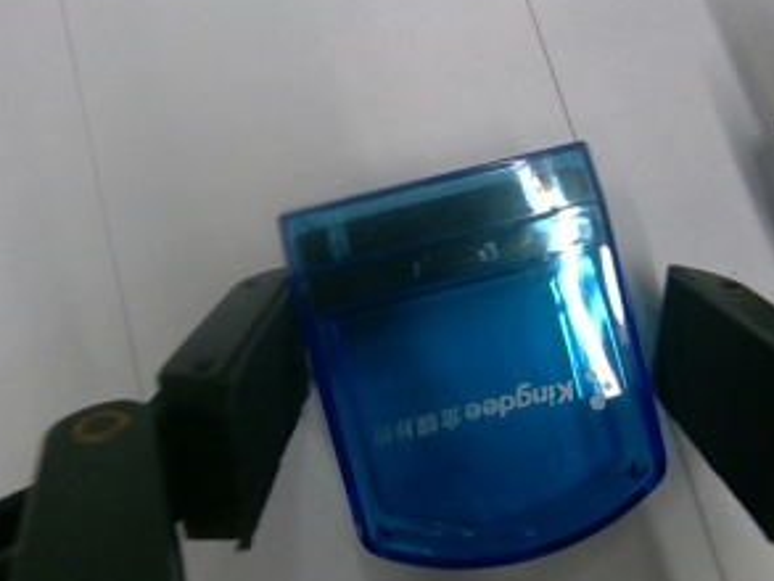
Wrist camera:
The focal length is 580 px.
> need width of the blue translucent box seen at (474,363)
4.8 centimetres
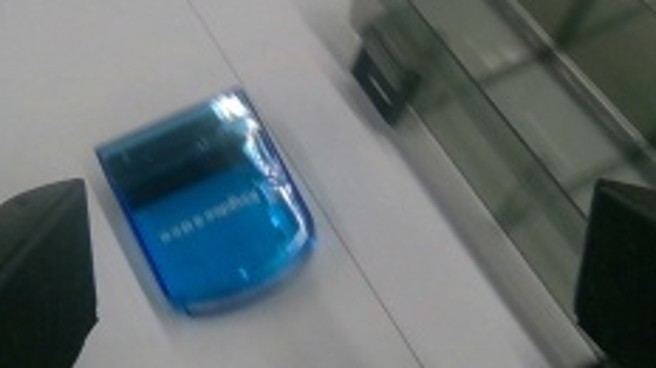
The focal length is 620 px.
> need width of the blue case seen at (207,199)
4.7 centimetres
